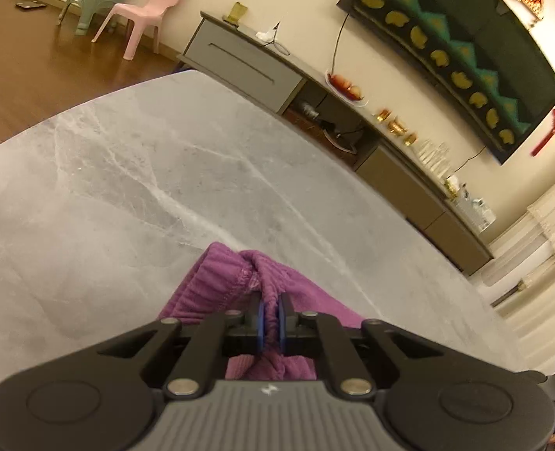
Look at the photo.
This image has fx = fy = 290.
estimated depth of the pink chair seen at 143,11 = 1.29 m
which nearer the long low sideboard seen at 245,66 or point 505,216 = The long low sideboard seen at 245,66
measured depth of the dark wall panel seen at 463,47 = 1.22 m
